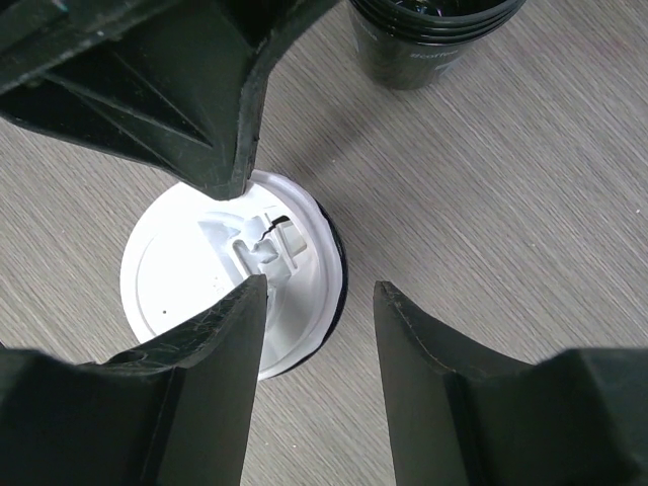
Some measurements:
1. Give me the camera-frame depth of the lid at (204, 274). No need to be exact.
156 mm
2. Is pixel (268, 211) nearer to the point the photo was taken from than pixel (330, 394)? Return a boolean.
true
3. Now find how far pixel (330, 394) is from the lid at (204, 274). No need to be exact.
146 mm
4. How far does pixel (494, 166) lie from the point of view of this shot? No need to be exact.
257 mm
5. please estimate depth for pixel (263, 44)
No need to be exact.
72 mm
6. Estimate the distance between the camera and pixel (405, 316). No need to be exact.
104 mm
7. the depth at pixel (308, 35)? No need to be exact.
260 mm
